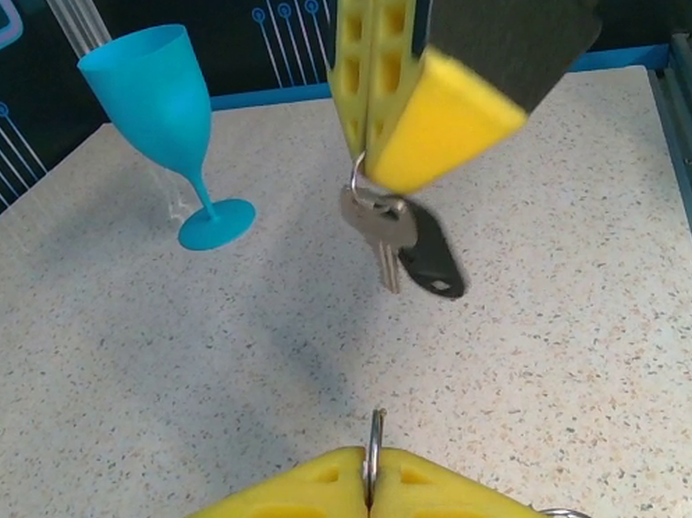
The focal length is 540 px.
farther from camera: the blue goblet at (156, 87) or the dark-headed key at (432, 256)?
My answer is the blue goblet.
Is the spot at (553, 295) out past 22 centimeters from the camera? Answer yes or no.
Yes.
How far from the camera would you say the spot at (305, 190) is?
Somewhere near 51.9 centimeters.
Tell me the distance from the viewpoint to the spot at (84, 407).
The camera is 37.1 centimeters from the spot at (84, 407).
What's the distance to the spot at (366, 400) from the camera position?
Estimated at 31.8 centimeters.
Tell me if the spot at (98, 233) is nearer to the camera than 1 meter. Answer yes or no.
Yes.
